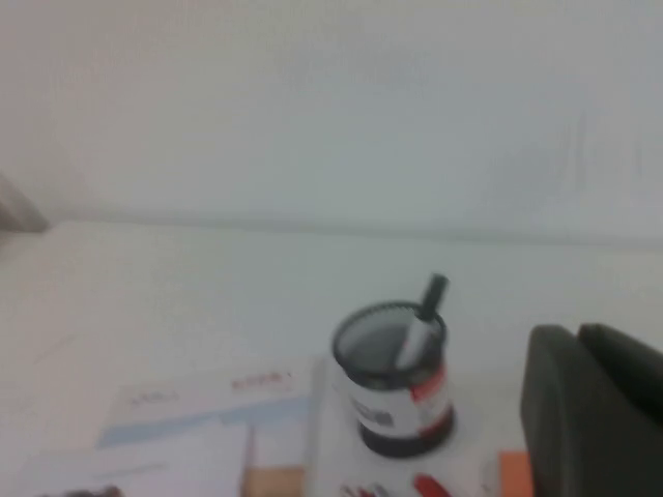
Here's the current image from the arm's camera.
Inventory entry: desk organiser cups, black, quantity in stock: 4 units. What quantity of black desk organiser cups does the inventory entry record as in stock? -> The inventory entry records 4 units in stock.
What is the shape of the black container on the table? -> Round, like a cylindrical cup
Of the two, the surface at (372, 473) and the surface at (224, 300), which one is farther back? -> surface at (224, 300)
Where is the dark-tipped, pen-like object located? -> It is standing in the black cup.
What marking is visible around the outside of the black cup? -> A white band with a red patch
